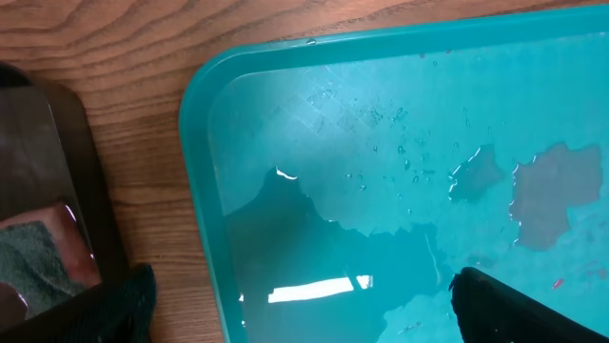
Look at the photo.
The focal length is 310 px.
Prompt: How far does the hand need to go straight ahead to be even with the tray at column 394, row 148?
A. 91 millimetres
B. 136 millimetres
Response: B. 136 millimetres

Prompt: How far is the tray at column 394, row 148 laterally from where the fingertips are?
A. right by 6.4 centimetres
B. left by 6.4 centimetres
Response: A. right by 6.4 centimetres

